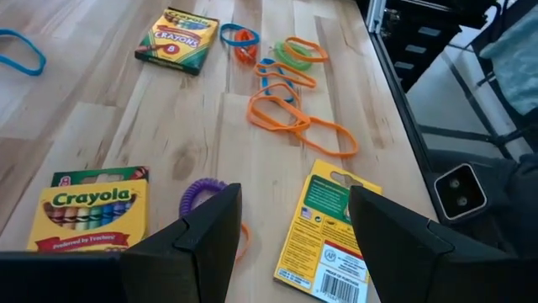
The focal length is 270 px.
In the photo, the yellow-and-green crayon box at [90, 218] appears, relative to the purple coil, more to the left.
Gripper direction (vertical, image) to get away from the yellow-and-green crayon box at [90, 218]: up.
